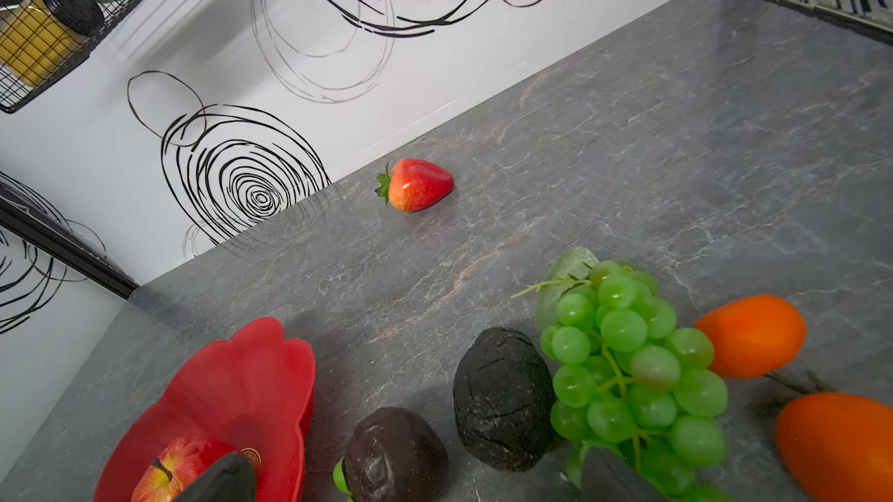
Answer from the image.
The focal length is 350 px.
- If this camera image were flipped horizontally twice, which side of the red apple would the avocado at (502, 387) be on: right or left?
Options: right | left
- right
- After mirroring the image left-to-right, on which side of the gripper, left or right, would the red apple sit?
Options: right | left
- right
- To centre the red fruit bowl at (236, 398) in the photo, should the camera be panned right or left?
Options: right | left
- left
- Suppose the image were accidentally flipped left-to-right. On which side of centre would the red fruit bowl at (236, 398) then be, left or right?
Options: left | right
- right
